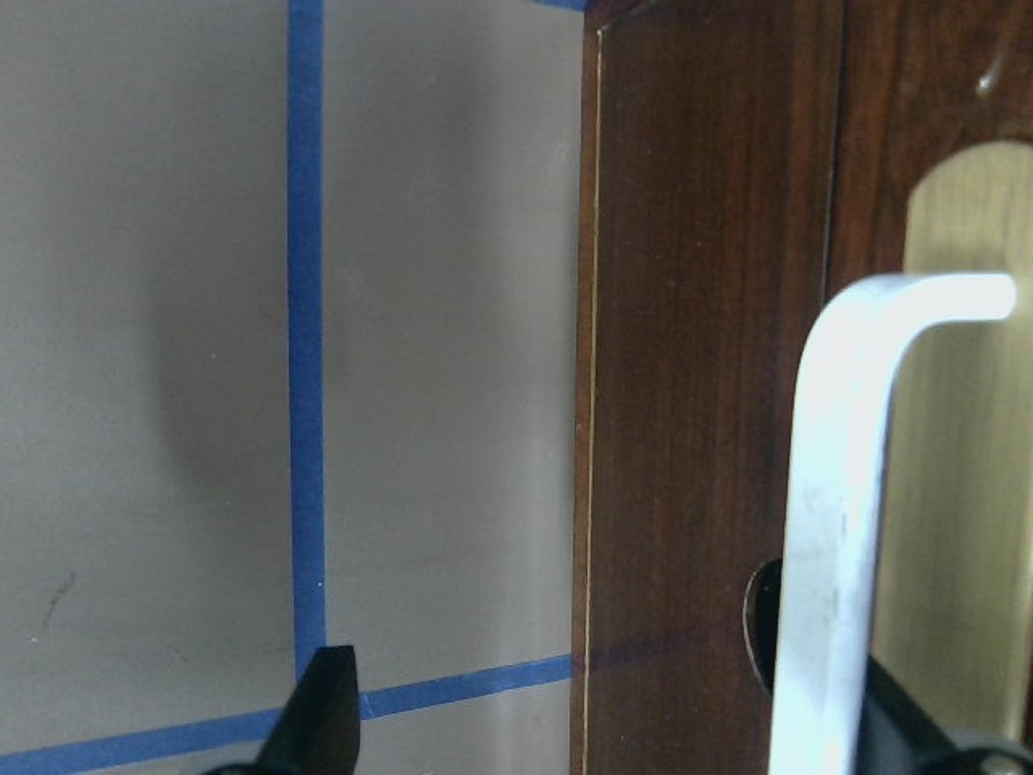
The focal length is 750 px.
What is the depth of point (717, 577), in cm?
20.3
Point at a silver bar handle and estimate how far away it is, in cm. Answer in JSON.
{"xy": [832, 517], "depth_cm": 11.5}
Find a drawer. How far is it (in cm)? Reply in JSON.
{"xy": [953, 97], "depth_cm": 13.2}
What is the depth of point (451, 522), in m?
0.259
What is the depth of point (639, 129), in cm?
22.2
